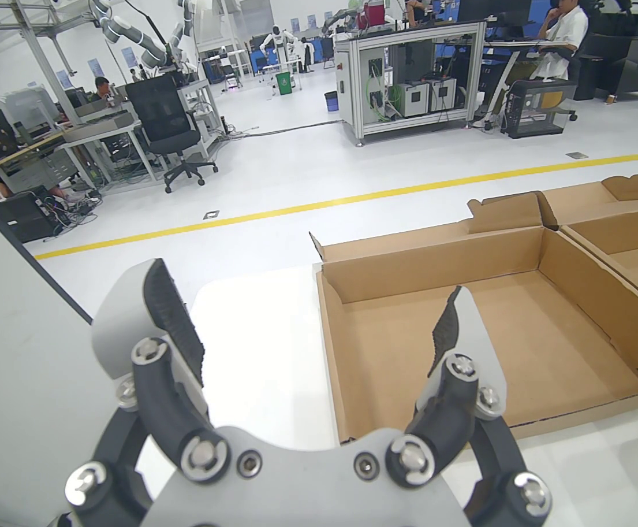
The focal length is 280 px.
how far away is the spot at (x=292, y=29) from the camera in this shot
In feet, please. Answer: roughly 17.5 feet
Quick one: depth of the spot at (x=88, y=80), in feet? Answer: roughly 12.6 feet
Next: depth of the spot at (x=26, y=219) minus depth of the spot at (x=45, y=420). In feet, please. Answer: roughly 6.8 feet
how much deeper in the frame is the spot at (x=512, y=170) than the spot at (x=375, y=270)
In feet, please. Answer: roughly 5.7 feet
Can you tell how far the spot at (x=20, y=434) is from the camera, in feet? Answer: roughly 1.0 feet
Could you work out the distance between the spot at (x=26, y=219) and the spot at (x=292, y=29), in feet? Answer: roughly 18.3 feet
The spot at (x=20, y=434) and the spot at (x=375, y=270): distance, in feet? Answer: roughly 1.8 feet
